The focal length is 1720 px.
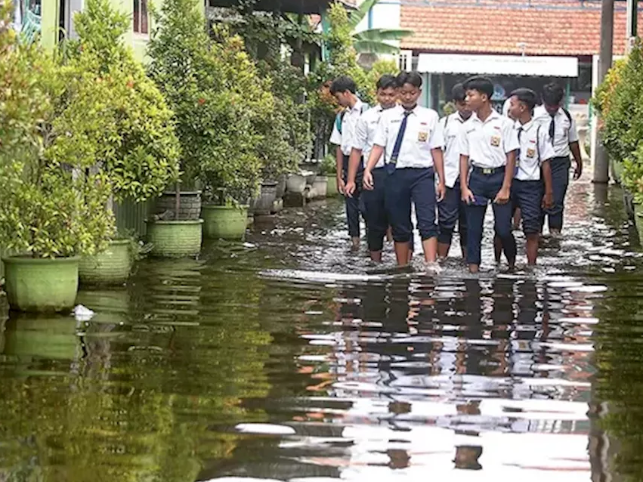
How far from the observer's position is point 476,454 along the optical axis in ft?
25.1

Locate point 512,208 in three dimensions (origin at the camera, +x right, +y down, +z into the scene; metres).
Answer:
(1.82, -0.31, 16.35)

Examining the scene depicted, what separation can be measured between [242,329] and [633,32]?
18.5m

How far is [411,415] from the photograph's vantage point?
8540 mm

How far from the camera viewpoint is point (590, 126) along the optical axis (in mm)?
38108

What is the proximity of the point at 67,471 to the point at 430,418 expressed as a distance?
80.7 inches

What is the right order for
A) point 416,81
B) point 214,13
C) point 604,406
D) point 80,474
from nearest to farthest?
point 80,474 → point 604,406 → point 416,81 → point 214,13

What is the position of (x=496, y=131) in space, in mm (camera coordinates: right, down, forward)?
(1604, -1006, 15680)

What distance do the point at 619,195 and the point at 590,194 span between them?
61 centimetres

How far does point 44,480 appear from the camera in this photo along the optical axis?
6.99 meters

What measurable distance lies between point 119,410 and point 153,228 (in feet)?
26.9

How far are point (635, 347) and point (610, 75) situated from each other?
675 inches

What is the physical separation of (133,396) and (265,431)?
117cm

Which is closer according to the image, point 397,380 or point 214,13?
point 397,380

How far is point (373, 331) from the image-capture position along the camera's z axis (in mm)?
11719

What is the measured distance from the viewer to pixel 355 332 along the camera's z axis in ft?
38.3

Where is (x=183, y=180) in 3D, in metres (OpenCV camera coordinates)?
(-1.43, -0.62, 17.75)

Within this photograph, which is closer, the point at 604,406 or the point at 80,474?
the point at 80,474

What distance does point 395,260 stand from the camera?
1688 centimetres

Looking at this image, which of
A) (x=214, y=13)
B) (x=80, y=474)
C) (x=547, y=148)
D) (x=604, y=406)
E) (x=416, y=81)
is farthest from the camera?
(x=214, y=13)

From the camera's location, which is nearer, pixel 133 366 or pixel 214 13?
pixel 133 366

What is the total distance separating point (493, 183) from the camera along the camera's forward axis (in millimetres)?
15855

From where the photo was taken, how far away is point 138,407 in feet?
28.4
